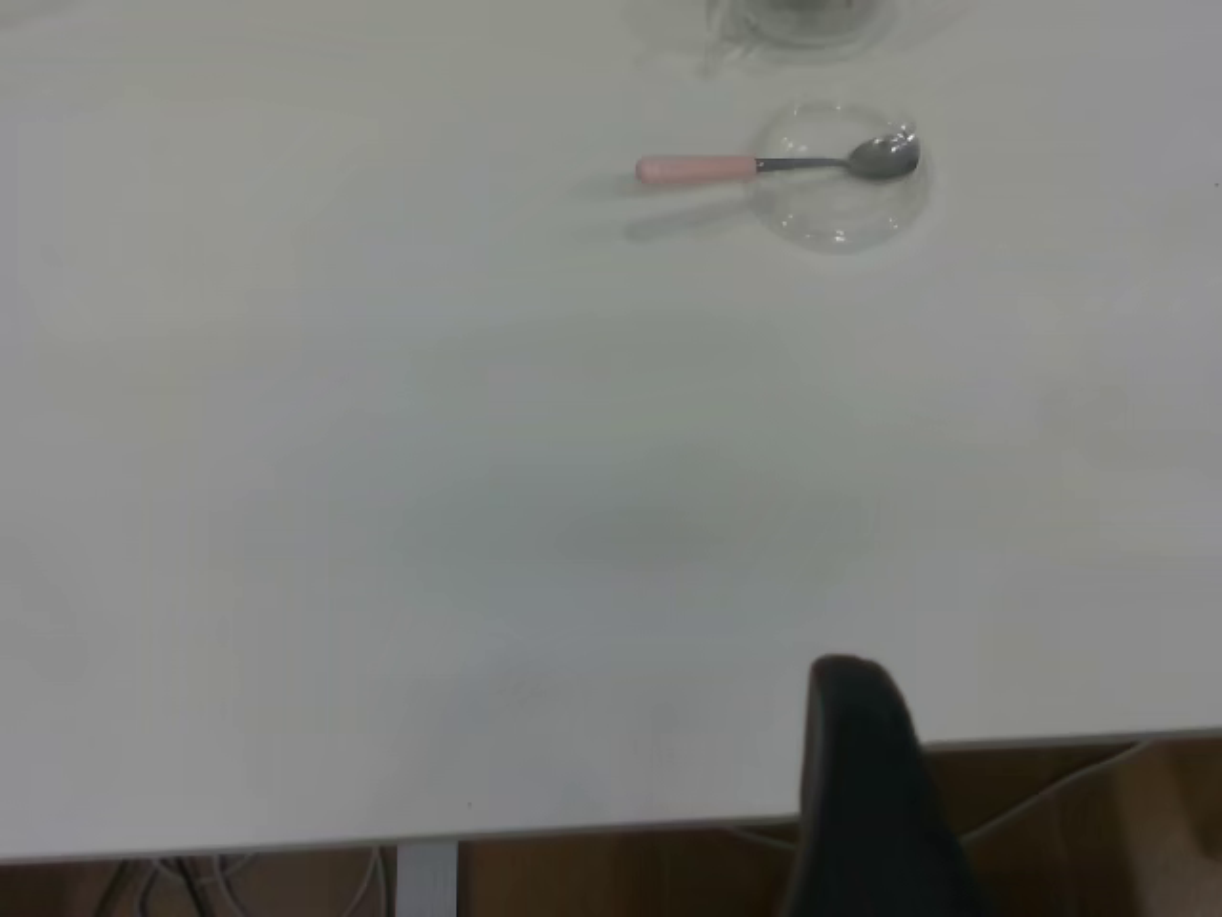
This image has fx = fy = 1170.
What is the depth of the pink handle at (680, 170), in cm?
57.0
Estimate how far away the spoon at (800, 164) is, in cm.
57.2
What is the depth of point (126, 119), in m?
0.59
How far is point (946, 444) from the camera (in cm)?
50.8
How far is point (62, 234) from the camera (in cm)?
56.3
